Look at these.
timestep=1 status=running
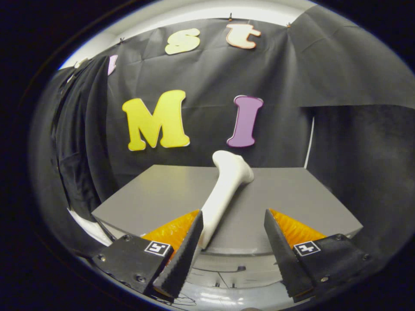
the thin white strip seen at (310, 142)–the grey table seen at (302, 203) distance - 53 cm
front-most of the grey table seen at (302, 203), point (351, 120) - the grey table seen at (302, 203)
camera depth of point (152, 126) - 67 cm
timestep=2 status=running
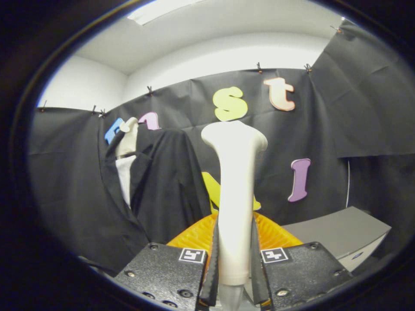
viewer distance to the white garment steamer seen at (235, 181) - 13 cm
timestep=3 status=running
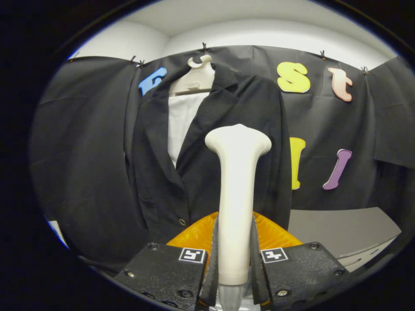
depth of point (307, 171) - 59 cm
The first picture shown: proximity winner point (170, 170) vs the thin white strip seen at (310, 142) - point (170, 170)
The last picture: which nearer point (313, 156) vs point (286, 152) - point (286, 152)
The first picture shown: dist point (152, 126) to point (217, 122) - 34 cm
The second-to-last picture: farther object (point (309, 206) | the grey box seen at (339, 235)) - point (309, 206)
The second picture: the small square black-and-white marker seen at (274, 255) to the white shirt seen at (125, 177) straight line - 45 cm
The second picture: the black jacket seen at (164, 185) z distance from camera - 34 cm
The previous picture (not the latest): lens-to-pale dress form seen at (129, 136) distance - 42 cm
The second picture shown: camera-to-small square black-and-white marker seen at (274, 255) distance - 5 cm
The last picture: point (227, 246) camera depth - 9 cm
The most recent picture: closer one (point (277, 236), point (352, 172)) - point (277, 236)
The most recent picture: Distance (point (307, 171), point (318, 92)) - 52 cm
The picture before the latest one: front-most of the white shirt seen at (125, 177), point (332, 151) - the white shirt seen at (125, 177)
